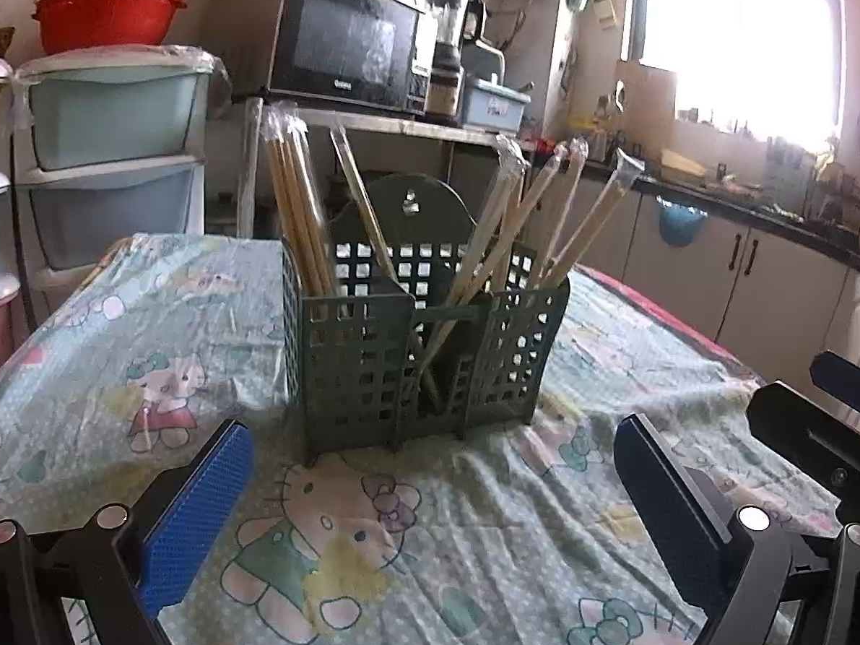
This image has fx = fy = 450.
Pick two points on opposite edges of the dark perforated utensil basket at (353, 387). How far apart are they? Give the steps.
Actual size ≈ 17.4 cm
Edge pixels: (404, 174), (442, 432)
Size in pixels = sqrt((442 - 404)^2 + (432 - 174)^2) = 261 px
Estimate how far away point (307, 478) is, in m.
0.234
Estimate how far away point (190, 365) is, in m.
0.317
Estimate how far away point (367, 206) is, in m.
0.272
